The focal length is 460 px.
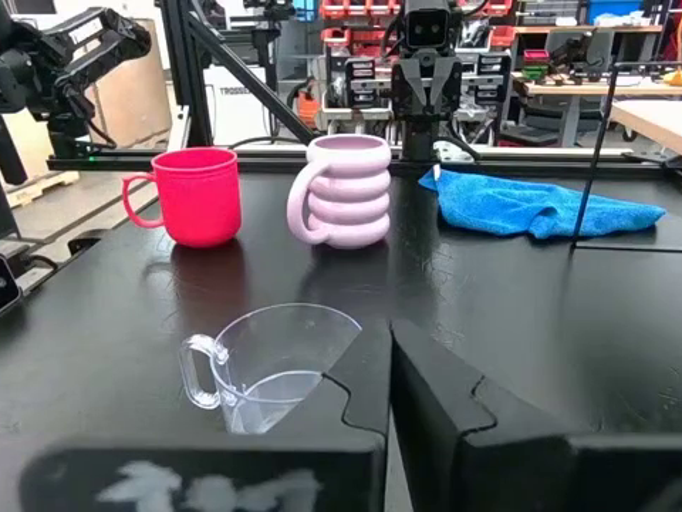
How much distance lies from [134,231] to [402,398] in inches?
20.85

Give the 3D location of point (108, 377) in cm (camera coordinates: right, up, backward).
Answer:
(-16.1, -8.4, -31.4)

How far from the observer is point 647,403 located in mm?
282

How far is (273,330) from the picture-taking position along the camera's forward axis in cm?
24.3

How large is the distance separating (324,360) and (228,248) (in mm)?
284

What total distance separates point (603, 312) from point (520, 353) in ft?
0.329

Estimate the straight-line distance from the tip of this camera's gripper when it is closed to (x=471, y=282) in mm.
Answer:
333

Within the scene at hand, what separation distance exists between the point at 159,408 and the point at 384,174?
300 mm

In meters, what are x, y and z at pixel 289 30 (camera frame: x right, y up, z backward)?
(-0.394, 1.711, -3.449)

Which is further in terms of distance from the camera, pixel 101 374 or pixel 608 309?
pixel 608 309

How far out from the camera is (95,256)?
1.584 ft

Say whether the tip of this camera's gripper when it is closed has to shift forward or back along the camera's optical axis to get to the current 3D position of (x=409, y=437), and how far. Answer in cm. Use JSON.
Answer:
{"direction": "back", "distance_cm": 2.9}

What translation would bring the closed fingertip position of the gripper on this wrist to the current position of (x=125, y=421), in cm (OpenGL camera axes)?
(-14.3, -8.3, -16.8)

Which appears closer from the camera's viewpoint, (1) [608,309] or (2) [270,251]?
(1) [608,309]

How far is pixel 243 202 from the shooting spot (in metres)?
0.627

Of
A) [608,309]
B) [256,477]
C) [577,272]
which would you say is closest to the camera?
[256,477]

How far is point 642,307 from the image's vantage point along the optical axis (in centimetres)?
38.0

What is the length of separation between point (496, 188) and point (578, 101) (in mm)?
2210

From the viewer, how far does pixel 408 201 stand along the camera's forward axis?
61.4 centimetres

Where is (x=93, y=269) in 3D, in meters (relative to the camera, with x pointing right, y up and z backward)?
(-0.250, -0.013, -0.457)

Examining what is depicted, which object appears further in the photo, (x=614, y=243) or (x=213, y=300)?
(x=614, y=243)

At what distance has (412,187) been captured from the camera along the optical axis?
66.8 cm

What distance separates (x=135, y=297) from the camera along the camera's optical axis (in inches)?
16.10

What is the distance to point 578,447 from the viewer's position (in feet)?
0.108

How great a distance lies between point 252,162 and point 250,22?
3.048m

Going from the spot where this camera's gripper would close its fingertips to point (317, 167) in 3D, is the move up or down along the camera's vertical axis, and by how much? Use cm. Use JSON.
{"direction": "up", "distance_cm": 10.3}

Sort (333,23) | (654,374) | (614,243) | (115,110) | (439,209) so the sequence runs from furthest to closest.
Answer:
1. (115,110)
2. (333,23)
3. (439,209)
4. (614,243)
5. (654,374)
